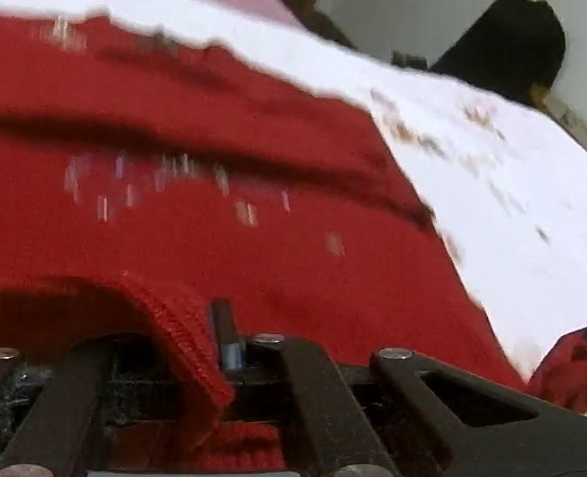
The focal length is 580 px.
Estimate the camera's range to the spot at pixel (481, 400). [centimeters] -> 8.9 cm
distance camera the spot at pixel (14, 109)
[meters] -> 0.298 m
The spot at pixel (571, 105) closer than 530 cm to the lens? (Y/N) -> Y
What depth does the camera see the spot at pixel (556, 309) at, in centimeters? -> 52.5 cm
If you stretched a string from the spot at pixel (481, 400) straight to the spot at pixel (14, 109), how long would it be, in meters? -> 0.299 m
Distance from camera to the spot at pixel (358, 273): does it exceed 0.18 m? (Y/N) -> Y
